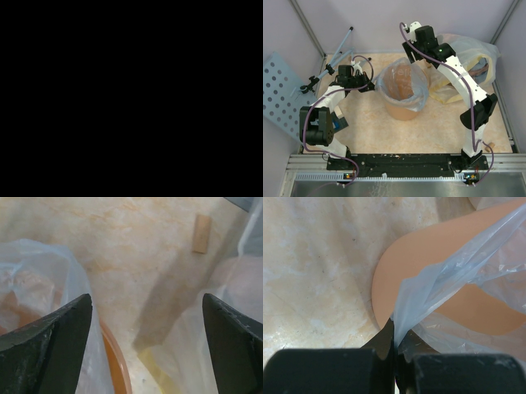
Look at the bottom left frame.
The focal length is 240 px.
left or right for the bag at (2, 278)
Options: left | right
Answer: left
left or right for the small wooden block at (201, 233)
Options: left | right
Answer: right
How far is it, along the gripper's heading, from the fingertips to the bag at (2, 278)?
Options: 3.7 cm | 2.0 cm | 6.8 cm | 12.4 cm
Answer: 2.0 cm
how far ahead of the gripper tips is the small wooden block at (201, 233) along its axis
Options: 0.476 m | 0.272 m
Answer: 0.272 m
